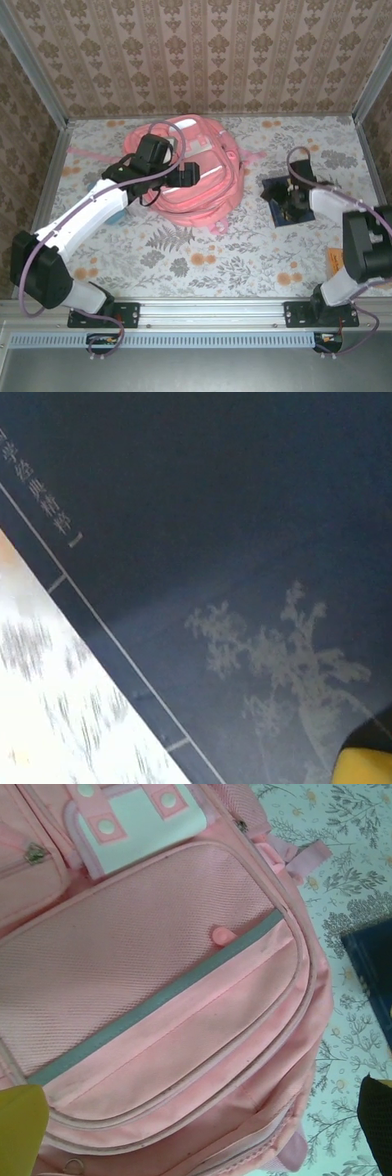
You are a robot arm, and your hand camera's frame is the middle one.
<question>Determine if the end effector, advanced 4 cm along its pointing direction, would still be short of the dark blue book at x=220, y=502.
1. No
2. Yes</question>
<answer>1</answer>
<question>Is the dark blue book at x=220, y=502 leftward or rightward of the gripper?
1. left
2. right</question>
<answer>2</answer>
